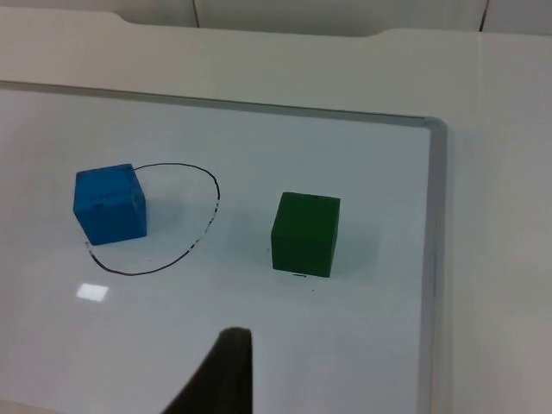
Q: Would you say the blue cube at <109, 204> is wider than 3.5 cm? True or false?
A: true
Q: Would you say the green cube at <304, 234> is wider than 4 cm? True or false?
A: true
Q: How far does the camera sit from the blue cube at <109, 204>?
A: 44.3 cm, roughly.
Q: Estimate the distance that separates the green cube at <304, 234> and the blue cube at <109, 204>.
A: That's roughly 16.7 cm.
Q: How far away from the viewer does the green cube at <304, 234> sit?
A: Roughly 40.8 cm.
